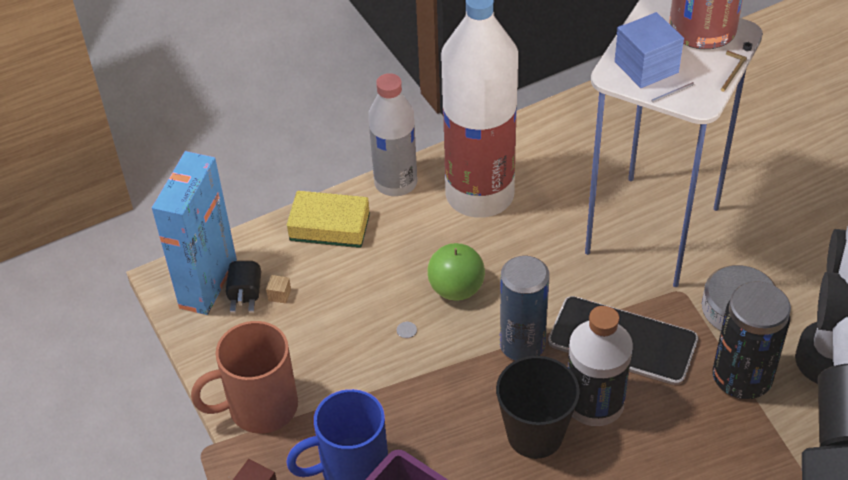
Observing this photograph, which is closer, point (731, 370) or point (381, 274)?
point (731, 370)

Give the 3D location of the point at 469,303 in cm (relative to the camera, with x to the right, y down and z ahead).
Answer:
(5.4, 7.6, 161.4)

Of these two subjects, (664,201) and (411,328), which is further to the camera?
(664,201)

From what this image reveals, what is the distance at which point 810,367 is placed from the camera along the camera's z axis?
1.508 meters

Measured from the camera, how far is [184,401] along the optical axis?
7.698ft

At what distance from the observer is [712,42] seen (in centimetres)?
145.1

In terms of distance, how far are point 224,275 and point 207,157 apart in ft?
0.568

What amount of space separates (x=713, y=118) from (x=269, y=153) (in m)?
1.472

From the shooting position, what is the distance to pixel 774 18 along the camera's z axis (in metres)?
1.934

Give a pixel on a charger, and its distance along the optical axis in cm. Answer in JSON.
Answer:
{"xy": [243, 283], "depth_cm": 160.2}

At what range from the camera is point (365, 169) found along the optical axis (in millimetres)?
2697

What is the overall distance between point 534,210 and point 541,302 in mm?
253

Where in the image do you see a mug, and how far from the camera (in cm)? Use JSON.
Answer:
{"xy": [345, 428], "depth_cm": 147.5}

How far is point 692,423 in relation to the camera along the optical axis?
1.494 meters

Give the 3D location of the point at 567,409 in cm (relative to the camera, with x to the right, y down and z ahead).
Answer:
(15.5, 18.3, 145.9)

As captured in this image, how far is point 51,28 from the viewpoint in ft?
7.435

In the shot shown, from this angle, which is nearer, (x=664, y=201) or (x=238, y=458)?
(x=238, y=458)

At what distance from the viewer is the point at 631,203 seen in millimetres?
1710

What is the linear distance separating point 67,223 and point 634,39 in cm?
149.0
